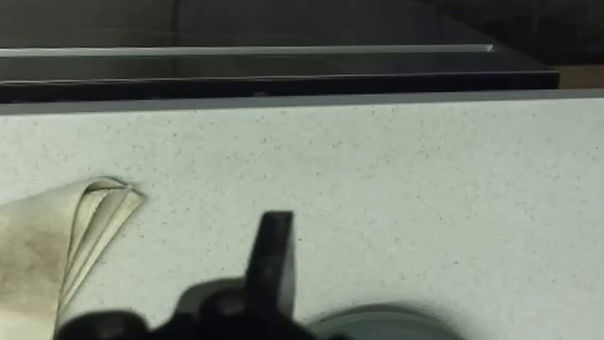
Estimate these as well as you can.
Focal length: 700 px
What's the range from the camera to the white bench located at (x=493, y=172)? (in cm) 56.6
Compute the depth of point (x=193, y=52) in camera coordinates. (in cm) 64.1
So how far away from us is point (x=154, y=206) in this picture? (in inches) 20.9
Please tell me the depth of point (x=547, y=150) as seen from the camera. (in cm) 56.7
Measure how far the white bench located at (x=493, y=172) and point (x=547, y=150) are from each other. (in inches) 1.9
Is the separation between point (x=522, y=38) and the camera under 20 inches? no
